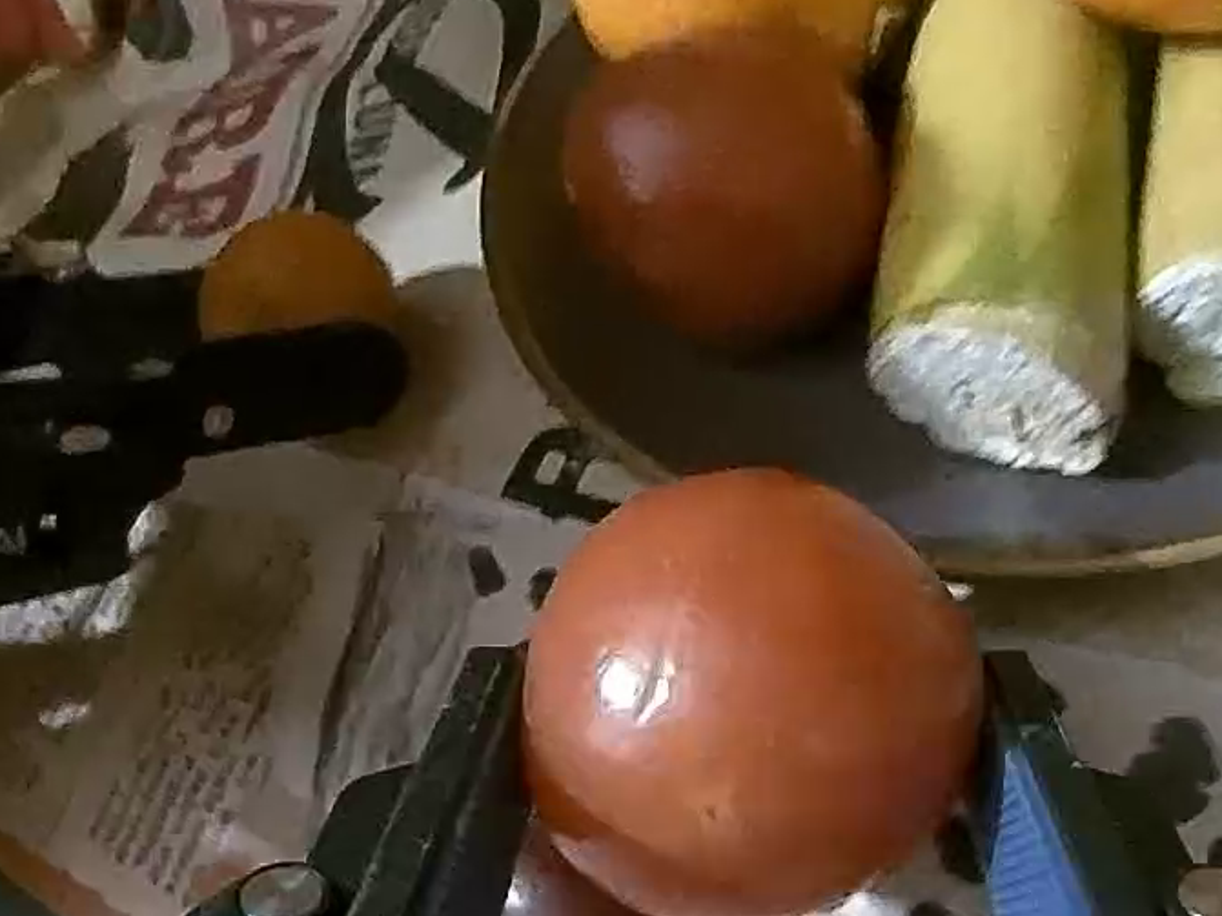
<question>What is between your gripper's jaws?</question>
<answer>A shiny, round red tomato.</answer>
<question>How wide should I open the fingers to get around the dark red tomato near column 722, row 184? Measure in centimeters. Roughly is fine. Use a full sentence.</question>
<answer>Measured across, the dark red tomato near column 722, row 184 comes to 5cm.</answer>
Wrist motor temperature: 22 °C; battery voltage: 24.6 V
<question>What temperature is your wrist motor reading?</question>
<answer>22 °C</answer>
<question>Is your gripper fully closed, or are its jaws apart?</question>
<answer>The jaws are apart, with a round object between them.</answer>
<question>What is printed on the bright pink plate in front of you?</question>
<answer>The plate isn't bright pink; it is dark grey, and no print is visible on it.</answer>
